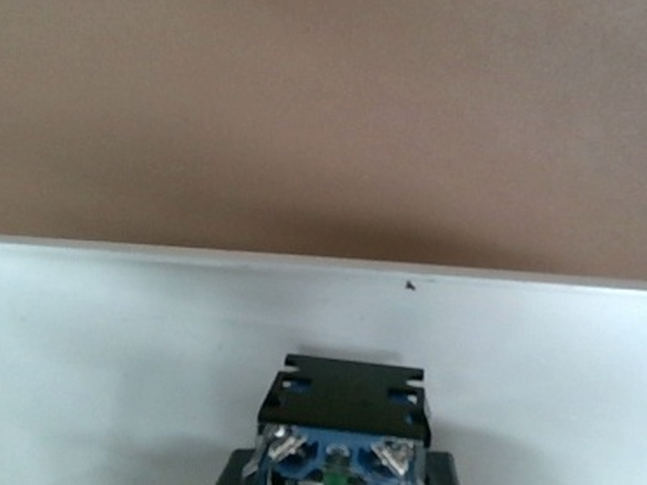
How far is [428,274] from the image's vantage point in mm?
156

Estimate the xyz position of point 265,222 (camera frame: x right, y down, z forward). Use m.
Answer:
(-0.032, -0.012, 0.395)

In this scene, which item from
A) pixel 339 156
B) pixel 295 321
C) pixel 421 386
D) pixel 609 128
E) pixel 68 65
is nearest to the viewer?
pixel 421 386

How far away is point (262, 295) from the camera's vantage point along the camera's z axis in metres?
0.175

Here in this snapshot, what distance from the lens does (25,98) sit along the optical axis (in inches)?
16.27

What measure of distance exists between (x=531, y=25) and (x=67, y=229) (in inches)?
11.59

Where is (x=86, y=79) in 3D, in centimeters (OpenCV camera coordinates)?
(-13.6, -9.4, 40.2)

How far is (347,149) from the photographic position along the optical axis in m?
0.375

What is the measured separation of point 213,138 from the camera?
392mm

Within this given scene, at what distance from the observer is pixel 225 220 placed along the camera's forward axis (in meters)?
0.400

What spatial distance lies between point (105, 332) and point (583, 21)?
27.7 cm

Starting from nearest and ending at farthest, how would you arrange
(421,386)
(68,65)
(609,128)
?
1. (421,386)
2. (609,128)
3. (68,65)

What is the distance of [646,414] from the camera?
0.483 feet

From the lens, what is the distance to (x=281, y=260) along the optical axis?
6.75 inches

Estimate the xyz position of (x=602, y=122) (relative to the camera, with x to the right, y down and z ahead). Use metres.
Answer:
(0.147, -0.063, 0.342)

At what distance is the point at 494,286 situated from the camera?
143 mm

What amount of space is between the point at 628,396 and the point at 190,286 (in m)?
0.109

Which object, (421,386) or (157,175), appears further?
(157,175)

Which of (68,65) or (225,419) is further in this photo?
(68,65)

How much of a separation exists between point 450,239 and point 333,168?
0.076m

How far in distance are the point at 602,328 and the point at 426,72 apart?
0.242 m

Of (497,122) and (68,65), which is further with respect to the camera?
(68,65)

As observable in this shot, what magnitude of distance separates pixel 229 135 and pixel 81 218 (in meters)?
0.108
